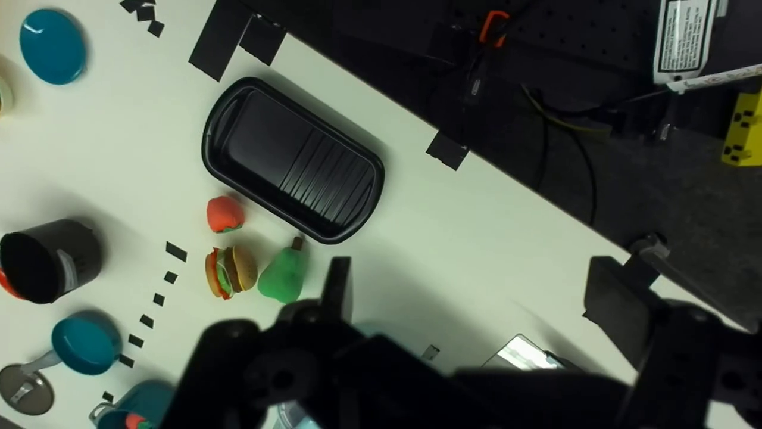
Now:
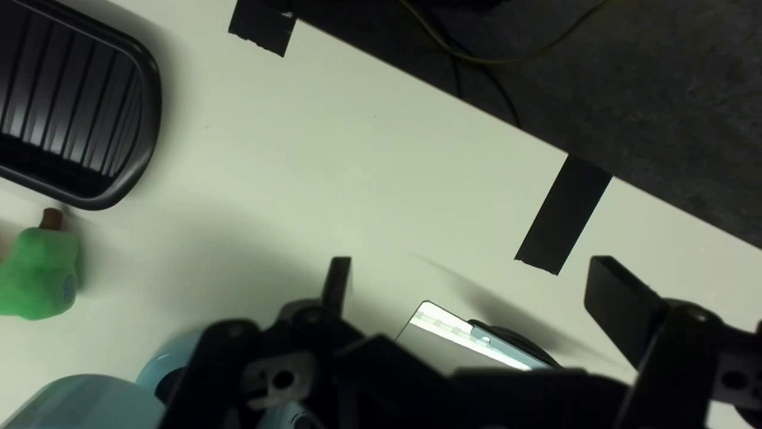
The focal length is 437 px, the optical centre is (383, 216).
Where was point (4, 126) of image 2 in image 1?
[282, 186]
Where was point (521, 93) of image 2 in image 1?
[600, 155]
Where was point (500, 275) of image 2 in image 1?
[570, 324]
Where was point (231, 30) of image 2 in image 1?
[427, 151]
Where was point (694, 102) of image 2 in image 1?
[761, 184]
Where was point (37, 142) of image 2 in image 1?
[298, 198]
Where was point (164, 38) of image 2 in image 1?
[386, 150]
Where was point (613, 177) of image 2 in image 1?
[660, 275]
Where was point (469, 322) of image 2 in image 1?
[545, 352]
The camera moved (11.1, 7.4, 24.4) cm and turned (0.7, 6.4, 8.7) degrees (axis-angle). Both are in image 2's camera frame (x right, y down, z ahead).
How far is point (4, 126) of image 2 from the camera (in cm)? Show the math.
Same point in image 1: (282, 186)
Lens distortion: small
With the camera's turn undone = (282, 186) rotated by (-0.7, -6.4, -8.7) degrees = (226, 210)
Parallax in x = 226 − 4 = 222 px
Pixels from centre = 226 − 383 = -157 px
Depth = (focal length × move right − pixels from centre × move ahead) ÷ parallax = (437 × 11.1 − (-157) × 24.4) ÷ 222 = (4850.7 − (-3830.8)) ÷ 222 = 8681.5 ÷ 222 = 39.1 cm
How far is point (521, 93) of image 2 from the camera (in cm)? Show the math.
Same point in image 1: (600, 155)
Lens distortion: small
With the camera's turn undone = (600, 155) rotated by (-0.7, -6.4, -8.7) degrees = (531, 136)
Parallax in y = 136 − 93 = 43 px
Pixels from centre = 136 − 216 = -80 px
Depth = (focal length × move down − pixels from centre × move ahead) ÷ parallax = (437 × 7.4 − (-80) × 24.4) ÷ 43 = (3233.8 − (-1952)) ÷ 43 = 5185.8 ÷ 43 = 120.6 cm
